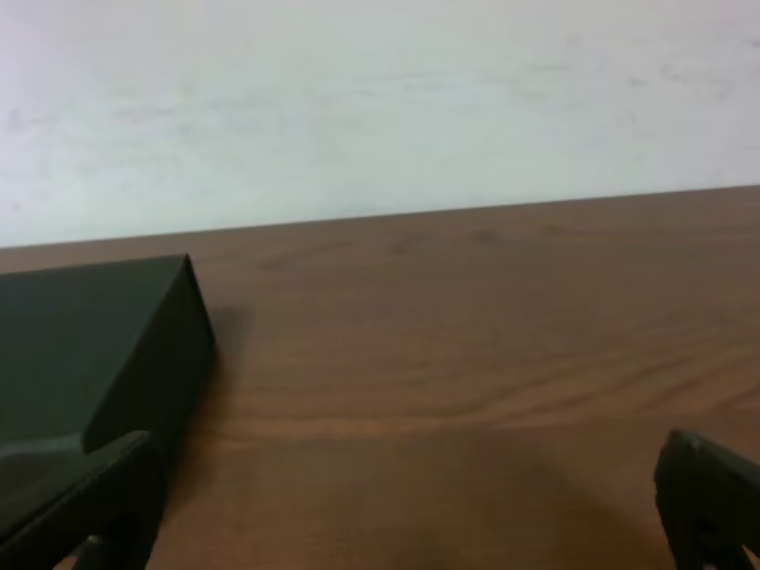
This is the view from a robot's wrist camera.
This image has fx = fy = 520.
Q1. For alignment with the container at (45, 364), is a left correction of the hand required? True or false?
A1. True.

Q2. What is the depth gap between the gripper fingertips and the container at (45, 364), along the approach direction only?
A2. 0.155 metres.

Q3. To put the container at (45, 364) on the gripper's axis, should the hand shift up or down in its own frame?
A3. Down.

